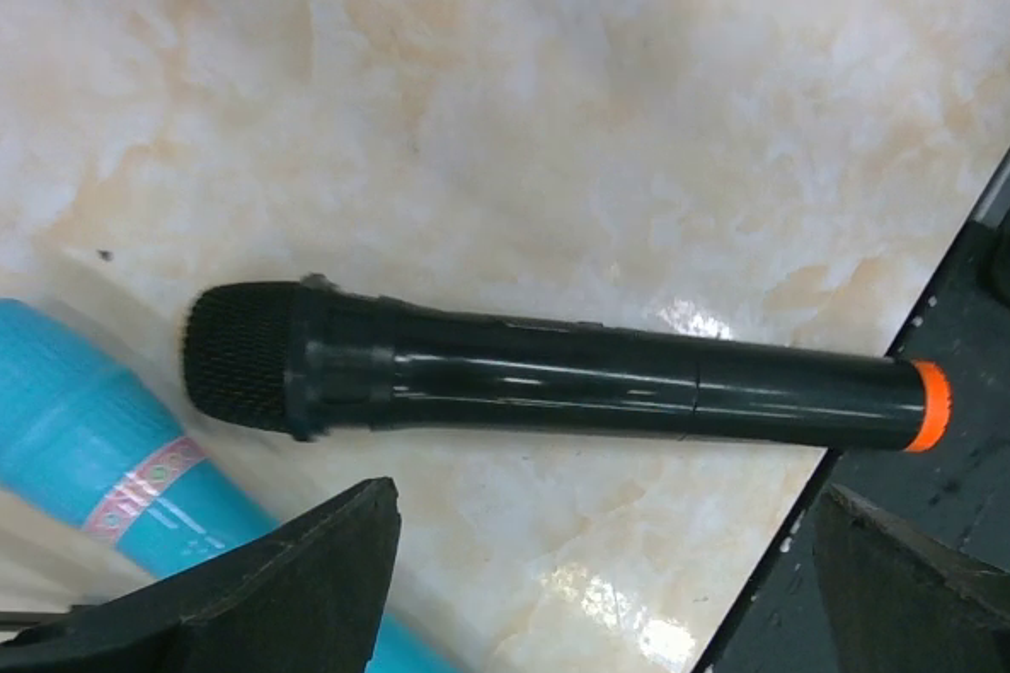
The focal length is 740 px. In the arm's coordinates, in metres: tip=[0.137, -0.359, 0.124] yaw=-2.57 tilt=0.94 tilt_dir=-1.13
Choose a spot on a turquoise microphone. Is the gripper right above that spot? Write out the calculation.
Turquoise microphone: at (31, 399)
Going straight down, the gripper lands at: (542, 483)
Offset right in the image ~ -0.140 m
Offset up in the image ~ 0.025 m
Image right, in the arm's axes = (cos(yaw), sin(yaw)) = (cos(-2.57), sin(-2.57)) = (-0.841, -0.541)
Image up, in the arm's axes = (-sin(yaw), cos(yaw)) = (0.541, -0.841)
Move = offset right * image right + offset up * image up = -0.140 * (-0.841, -0.541) + 0.025 * (0.541, -0.841) = (0.131, 0.055) m
New position = tip + move = (0.137, -0.359) + (0.131, 0.055) = (0.268, -0.304) m
Distance to move = sqrt(0.131**2 + 0.055**2) = 0.142 m
Lined up (within 0.02 m)? 0.142 >= 0.02, so no
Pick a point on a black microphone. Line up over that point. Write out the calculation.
Black microphone: at (312, 358)
Going straight down, the gripper lands at: (542, 483)
Offset right in the image ~ -0.069 m
Offset up in the image ~ 0.036 m
Image right, in the arm's axes = (cos(yaw), sin(yaw)) = (cos(-2.57), sin(-2.57)) = (-0.841, -0.541)
Image up, in the arm's axes = (-sin(yaw), cos(yaw)) = (0.541, -0.841)
Move = offset right * image right + offset up * image up = -0.069 * (-0.841, -0.541) + 0.036 * (0.541, -0.841) = (0.078, 0.007) m
New position = tip + move = (0.137, -0.359) + (0.078, 0.007) = (0.215, -0.352) m
Distance to move = sqrt(0.078**2 + 0.007**2) = 0.078 m
Lined up before the move (within 0.02 m)? 0.078 >= 0.02, so no
